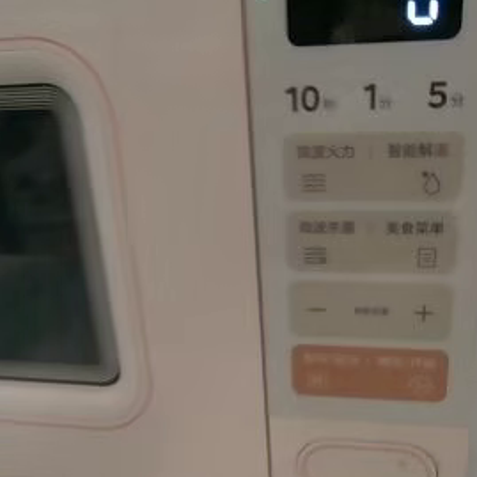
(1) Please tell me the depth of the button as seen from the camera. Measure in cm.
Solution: Approximately 28.9 cm.
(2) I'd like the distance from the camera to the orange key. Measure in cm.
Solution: It's roughly 26.8 cm from the lens.
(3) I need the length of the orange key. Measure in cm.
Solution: Roughly 5.9 cm at its longest.
